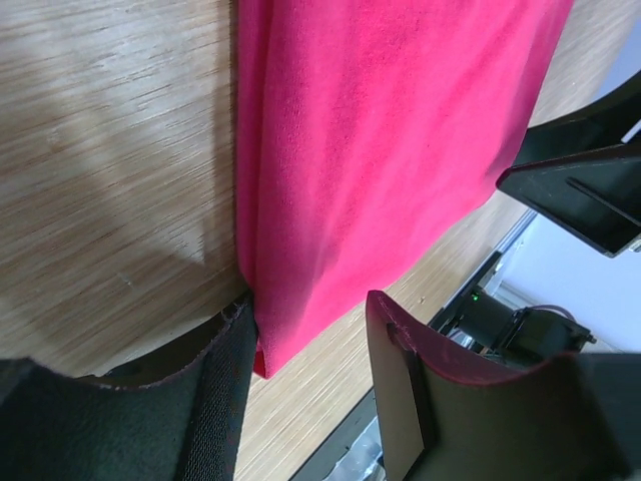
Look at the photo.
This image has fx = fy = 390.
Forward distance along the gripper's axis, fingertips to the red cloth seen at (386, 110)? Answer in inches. 1.3 in.
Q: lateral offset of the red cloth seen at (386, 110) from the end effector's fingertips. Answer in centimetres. 2.4 cm right.
